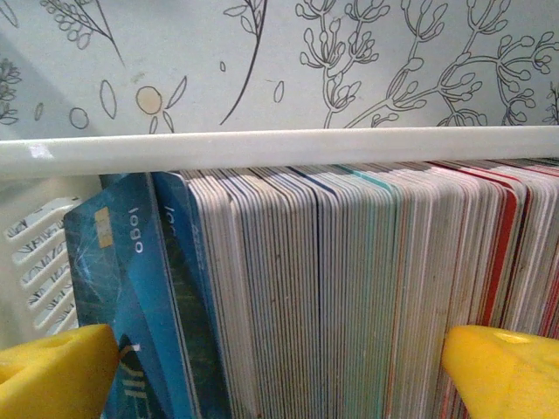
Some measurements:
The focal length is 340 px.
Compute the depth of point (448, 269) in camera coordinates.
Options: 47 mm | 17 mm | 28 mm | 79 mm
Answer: 79 mm
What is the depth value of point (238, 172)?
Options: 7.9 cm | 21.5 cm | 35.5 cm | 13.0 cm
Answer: 7.9 cm
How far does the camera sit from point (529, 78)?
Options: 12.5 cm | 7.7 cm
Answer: 12.5 cm
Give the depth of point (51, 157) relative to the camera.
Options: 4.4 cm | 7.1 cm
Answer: 7.1 cm
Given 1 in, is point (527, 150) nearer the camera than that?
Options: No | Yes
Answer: No
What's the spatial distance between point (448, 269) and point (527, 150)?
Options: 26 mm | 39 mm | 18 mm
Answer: 39 mm
